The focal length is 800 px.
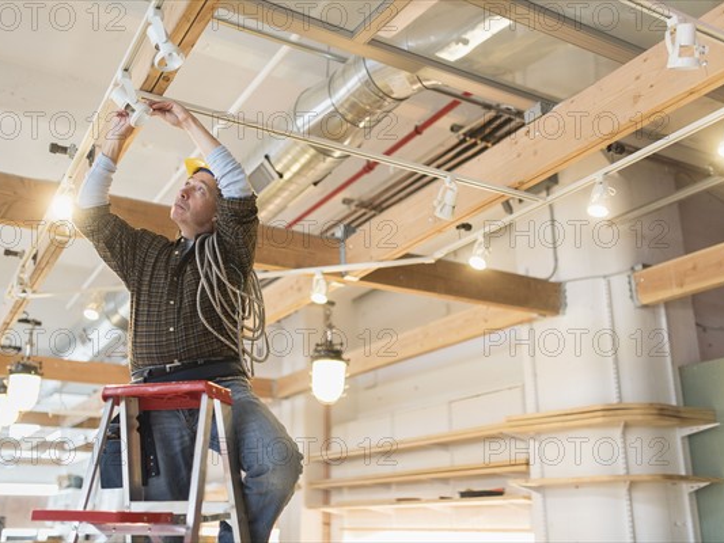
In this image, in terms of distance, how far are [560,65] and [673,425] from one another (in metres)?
2.31

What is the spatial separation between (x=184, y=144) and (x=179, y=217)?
2.95 meters

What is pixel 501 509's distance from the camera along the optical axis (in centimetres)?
621

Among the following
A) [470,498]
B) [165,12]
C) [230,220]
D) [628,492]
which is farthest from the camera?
[470,498]

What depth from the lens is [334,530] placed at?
26.7ft

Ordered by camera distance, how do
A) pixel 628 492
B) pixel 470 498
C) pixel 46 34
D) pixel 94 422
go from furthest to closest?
pixel 94 422 > pixel 470 498 > pixel 628 492 > pixel 46 34

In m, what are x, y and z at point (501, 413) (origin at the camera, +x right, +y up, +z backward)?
(1.09, -1.11, -6.26)

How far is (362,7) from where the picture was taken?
12.2 ft

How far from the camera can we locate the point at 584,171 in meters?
5.38

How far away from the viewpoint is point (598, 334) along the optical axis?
17.3ft

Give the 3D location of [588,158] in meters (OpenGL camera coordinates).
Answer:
(1.52, 0.76, -5.38)

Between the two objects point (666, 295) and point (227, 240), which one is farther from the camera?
point (666, 295)

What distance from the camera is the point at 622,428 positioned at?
4989 mm

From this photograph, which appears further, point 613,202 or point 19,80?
point 613,202

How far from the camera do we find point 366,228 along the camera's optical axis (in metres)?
4.76

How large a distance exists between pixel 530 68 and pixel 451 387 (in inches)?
136

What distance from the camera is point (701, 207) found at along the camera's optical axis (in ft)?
19.4

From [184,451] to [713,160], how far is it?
3798 mm

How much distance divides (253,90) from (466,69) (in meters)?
1.24

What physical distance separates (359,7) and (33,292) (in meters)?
2.76

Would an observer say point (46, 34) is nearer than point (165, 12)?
No

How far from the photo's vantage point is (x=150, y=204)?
432 cm

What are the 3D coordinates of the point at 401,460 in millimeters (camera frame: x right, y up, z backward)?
(361, -1741, -7353)
